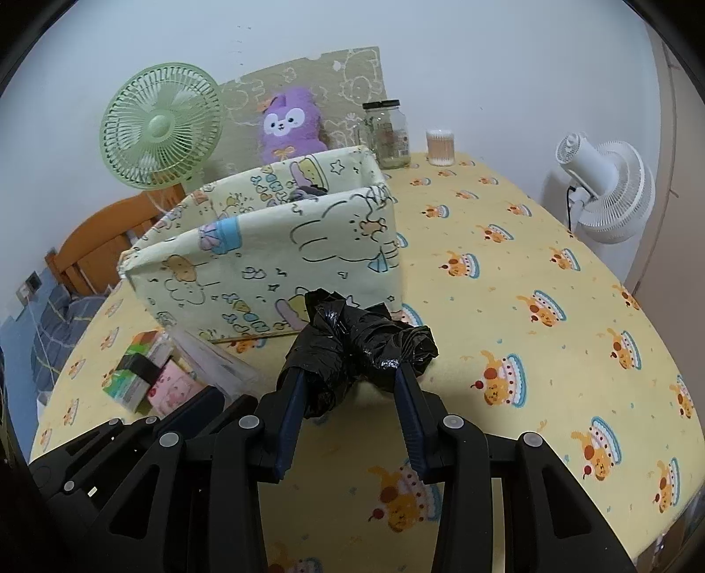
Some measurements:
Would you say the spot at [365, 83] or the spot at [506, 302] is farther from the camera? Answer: spot at [365, 83]
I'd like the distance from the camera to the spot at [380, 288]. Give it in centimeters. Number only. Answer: 17.2
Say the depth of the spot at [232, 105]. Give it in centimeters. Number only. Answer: 46.1
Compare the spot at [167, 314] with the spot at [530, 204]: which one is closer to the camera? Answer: spot at [167, 314]
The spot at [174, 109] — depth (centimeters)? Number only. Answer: 26.0
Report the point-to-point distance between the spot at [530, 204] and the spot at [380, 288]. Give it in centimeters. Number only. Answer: 28.9
